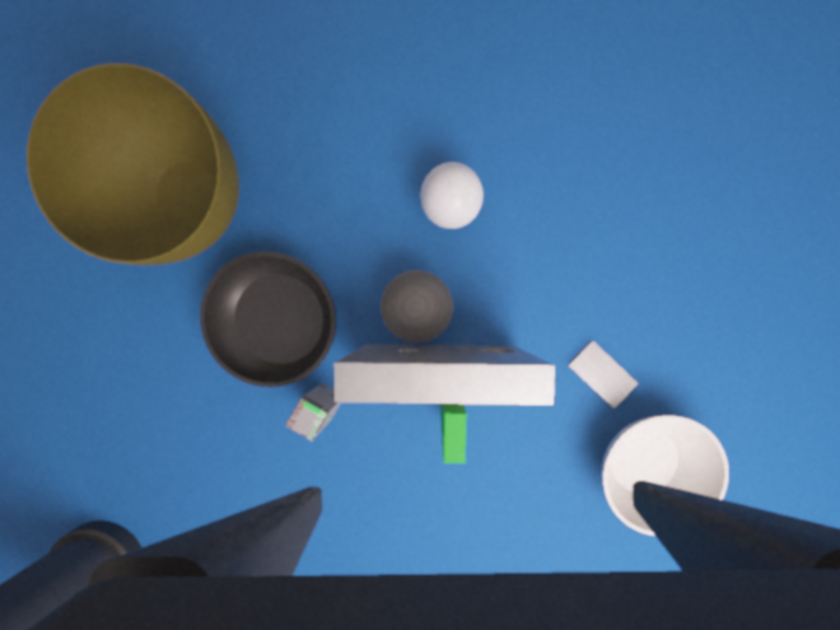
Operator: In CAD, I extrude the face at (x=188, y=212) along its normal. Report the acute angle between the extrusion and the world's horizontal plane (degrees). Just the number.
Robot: 90
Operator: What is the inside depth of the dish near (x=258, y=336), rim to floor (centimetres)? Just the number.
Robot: 2.5
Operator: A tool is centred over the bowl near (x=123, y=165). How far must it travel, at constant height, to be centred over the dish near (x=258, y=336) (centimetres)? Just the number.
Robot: 15.0
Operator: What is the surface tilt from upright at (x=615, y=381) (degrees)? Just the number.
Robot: 90
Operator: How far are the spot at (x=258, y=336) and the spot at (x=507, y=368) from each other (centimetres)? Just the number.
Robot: 25.9
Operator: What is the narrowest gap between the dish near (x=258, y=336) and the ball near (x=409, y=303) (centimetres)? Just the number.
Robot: 4.4
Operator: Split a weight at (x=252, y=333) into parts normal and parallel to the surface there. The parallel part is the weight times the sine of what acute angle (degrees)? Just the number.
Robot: 0
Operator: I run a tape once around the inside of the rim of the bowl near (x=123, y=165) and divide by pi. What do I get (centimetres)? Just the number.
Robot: 14.7
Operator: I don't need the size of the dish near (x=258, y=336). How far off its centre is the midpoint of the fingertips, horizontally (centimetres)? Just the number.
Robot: 17.9
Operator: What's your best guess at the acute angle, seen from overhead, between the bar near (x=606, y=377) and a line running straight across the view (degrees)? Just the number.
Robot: 43
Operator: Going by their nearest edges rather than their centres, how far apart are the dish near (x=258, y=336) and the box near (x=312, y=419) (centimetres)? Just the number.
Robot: 1.4
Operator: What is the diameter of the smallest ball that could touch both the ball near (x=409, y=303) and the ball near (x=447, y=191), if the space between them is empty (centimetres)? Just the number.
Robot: 4.5
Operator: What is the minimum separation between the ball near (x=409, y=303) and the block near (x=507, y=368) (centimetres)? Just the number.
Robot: 0.6
